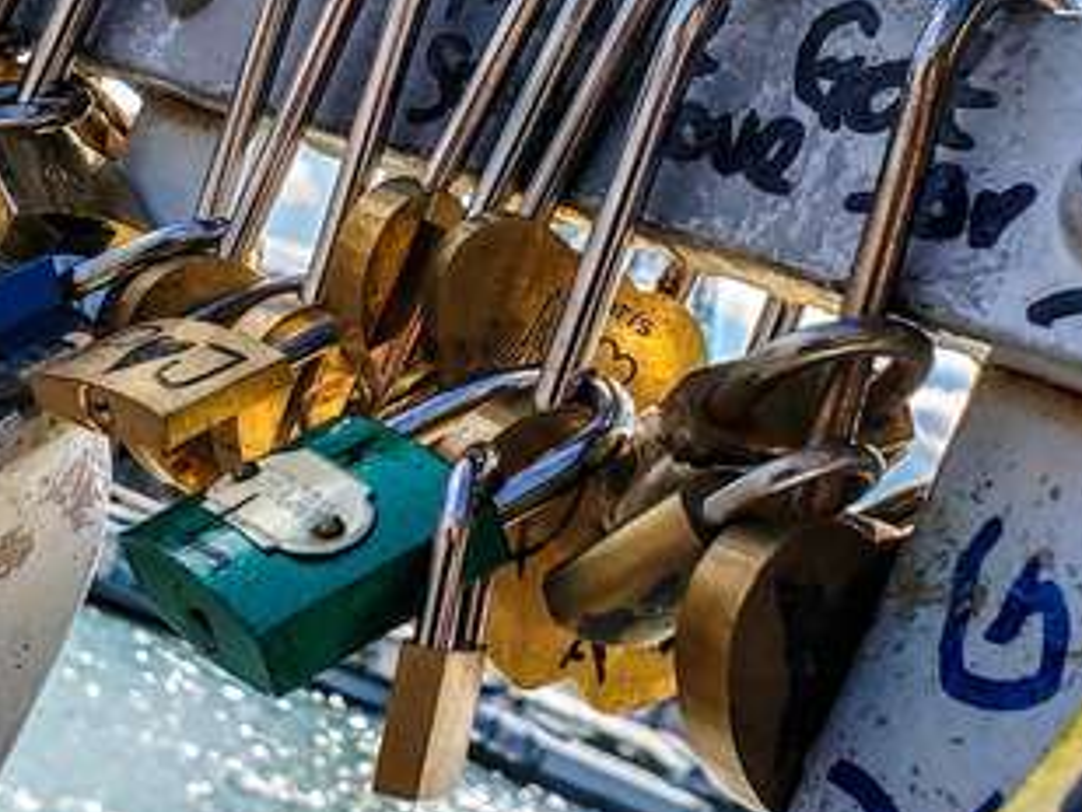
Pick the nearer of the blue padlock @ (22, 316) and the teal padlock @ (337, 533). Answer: teal padlock
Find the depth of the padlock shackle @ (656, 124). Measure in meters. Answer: 0.321
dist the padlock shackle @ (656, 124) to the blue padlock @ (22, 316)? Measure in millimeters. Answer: 107
